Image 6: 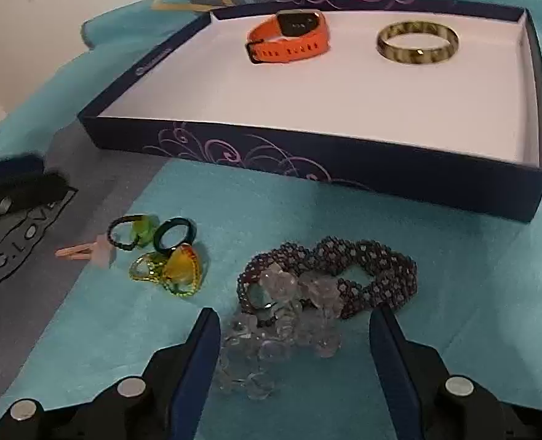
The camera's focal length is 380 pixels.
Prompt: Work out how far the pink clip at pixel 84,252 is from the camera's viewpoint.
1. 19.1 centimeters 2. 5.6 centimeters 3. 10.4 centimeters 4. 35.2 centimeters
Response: 1

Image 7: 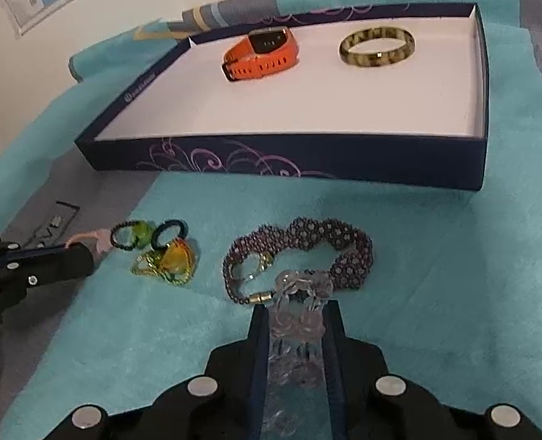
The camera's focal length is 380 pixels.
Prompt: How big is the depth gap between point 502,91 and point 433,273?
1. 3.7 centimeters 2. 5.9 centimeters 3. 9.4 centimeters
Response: 2

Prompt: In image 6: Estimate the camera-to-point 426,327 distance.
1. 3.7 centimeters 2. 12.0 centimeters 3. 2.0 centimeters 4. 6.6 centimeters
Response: 2

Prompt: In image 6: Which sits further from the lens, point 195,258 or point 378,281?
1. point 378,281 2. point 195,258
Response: 2

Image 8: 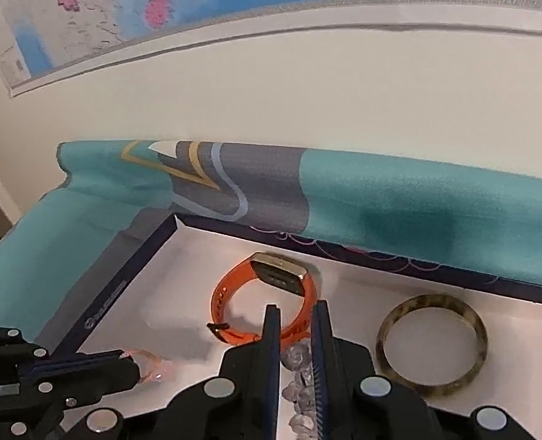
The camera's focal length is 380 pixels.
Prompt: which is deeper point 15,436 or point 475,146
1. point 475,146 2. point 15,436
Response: 1

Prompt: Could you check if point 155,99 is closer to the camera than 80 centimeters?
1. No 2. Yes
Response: 2

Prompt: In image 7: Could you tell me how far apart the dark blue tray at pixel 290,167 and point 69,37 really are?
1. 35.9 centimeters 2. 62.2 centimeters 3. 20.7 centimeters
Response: 2

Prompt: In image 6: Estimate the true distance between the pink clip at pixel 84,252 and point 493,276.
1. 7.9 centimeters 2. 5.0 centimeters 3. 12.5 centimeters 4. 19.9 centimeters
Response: 4

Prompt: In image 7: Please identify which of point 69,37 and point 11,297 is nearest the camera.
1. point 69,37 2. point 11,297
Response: 2

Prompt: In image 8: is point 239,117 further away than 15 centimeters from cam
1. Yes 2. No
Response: 1

